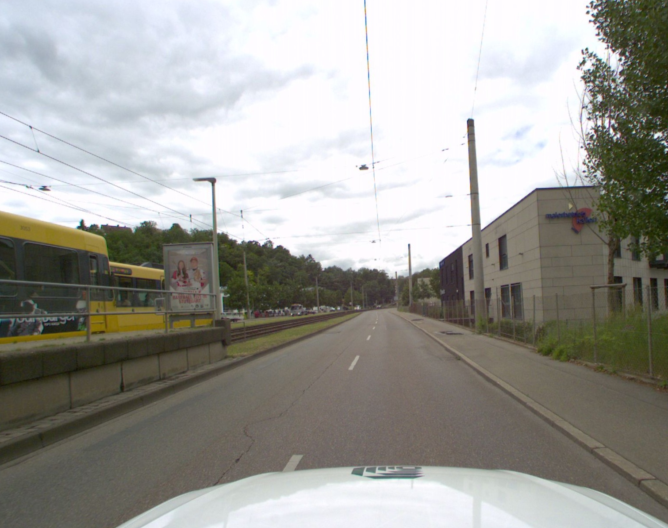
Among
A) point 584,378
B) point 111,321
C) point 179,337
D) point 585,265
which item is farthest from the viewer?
point 585,265

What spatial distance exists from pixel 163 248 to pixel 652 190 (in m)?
11.5

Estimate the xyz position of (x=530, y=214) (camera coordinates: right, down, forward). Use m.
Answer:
(11.25, -2.74, 23.61)

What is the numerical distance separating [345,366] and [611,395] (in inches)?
248

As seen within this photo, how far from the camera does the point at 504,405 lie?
6.06m

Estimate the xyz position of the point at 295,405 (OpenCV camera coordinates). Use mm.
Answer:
(-582, 2205, 6677)

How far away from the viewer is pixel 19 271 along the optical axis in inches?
358

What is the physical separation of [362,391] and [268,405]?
1770mm

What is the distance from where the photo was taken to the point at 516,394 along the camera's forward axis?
21.5 feet

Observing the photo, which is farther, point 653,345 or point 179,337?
point 179,337

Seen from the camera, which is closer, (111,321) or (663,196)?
(663,196)

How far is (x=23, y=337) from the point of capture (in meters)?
8.97

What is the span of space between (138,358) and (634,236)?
9160mm

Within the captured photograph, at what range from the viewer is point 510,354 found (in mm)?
11458

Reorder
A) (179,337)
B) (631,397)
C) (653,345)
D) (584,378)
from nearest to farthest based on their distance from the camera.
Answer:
(631,397) < (653,345) < (584,378) < (179,337)

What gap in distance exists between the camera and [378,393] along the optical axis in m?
7.41

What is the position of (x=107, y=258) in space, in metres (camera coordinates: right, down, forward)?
(-5.82, -0.07, 12.03)

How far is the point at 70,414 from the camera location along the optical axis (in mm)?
6181

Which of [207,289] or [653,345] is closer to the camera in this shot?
[653,345]

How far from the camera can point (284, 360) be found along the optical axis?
40.7 feet

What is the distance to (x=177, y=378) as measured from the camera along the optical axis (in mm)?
8925

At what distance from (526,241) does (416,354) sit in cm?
1493

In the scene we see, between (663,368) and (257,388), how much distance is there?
725 cm
